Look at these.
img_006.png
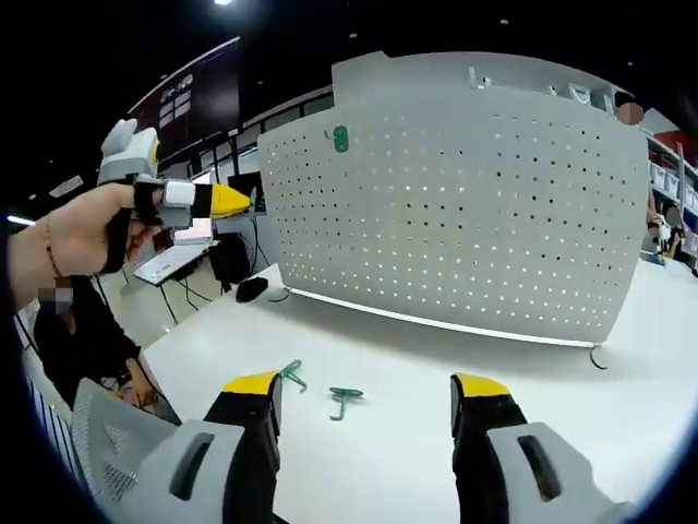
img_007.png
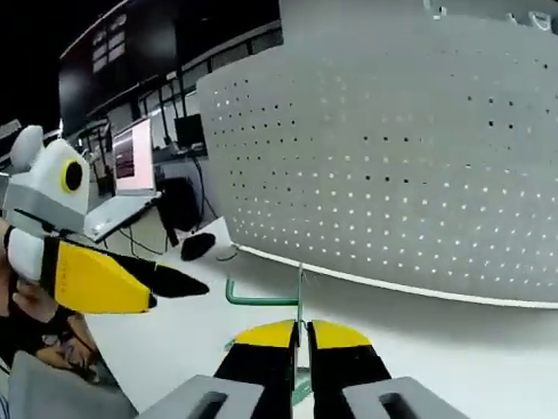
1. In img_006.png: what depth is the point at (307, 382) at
295 mm
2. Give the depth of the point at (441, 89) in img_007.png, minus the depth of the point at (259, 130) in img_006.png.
-3546 mm
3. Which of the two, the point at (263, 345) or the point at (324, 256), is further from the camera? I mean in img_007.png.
the point at (324, 256)
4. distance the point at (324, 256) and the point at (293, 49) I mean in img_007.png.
324 mm
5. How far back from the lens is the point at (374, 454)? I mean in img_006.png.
191 mm
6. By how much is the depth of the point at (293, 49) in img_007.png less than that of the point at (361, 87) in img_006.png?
2047 mm
